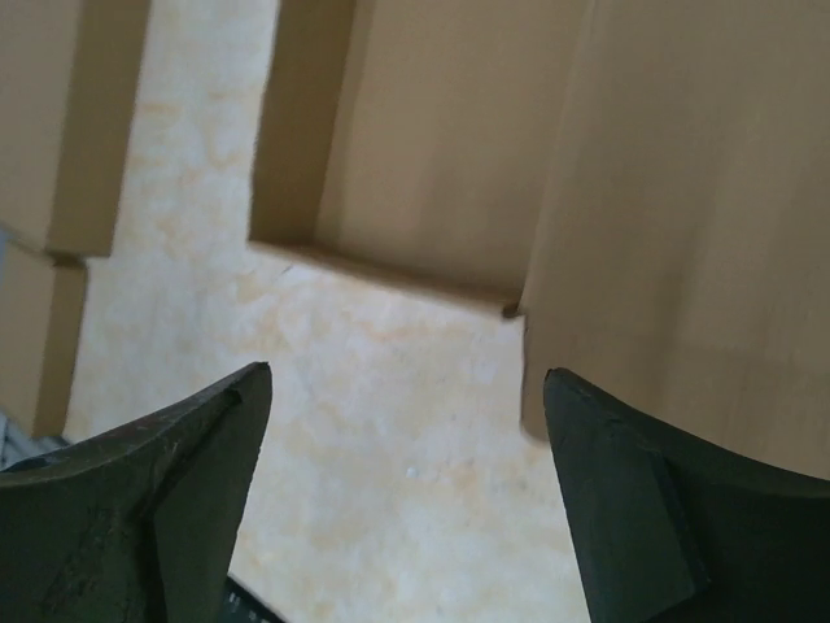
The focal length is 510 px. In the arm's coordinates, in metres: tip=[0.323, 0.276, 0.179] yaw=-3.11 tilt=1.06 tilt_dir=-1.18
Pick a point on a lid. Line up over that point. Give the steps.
Lid: at (687, 195)
Going straight down, the gripper lands at: (524, 374)
Offset right in the picture: about 0.072 m
Offset up in the picture: about 0.074 m
Picture right, in the arm's axes = (cos(yaw), sin(yaw)) = (cos(-3.11), sin(-3.11)) = (-1.000, -0.032)
Picture up, in the arm's axes = (-sin(yaw), cos(yaw)) = (0.032, -1.000)
Move = offset right * picture right + offset up * picture up = 0.072 * (-1.000, -0.032) + 0.074 * (0.032, -1.000) = (-0.070, -0.076) m
Goal = tip + move = (0.323, 0.276) + (-0.070, -0.076) = (0.253, 0.200) m
Distance to move = sqrt((-0.070)^2 + (-0.076)^2) = 0.103 m
Lined up before moving (within 0.02 m)? 0.103 >= 0.02, so no
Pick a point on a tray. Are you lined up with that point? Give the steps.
Tray: at (428, 143)
Going straight down, the gripper lands at: (524, 374)
Offset right in the picture: about -0.075 m
Offset up in the picture: about 0.143 m
Picture right, in the arm's axes = (cos(yaw), sin(yaw)) = (cos(-3.11), sin(-3.11)) = (-1.000, -0.032)
Picture up, in the arm's axes = (-sin(yaw), cos(yaw)) = (0.032, -1.000)
Move = offset right * picture right + offset up * picture up = -0.075 * (-1.000, -0.032) + 0.143 * (0.032, -1.000) = (0.080, -0.141) m
Goal = tip + move = (0.323, 0.276) + (0.080, -0.141) = (0.403, 0.135) m
Distance to move = sqrt(0.080^2 + (-0.141)^2) = 0.162 m
Lined up (within 0.02 m)? 0.162 >= 0.02, so no
